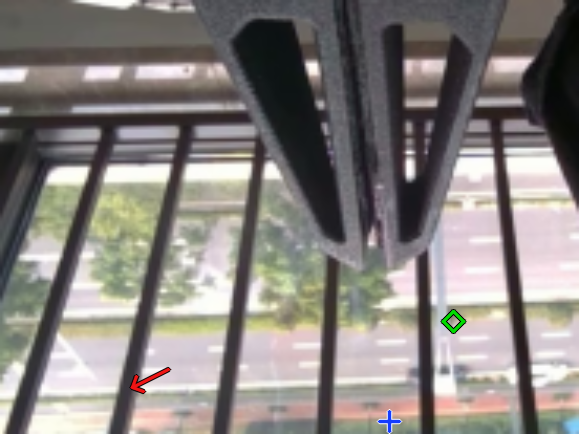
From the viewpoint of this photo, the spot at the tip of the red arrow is 995mm away.
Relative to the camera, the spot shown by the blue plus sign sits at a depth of 909mm.
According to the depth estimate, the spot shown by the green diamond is 988mm from the camera.
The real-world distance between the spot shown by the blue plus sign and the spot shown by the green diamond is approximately 167mm.
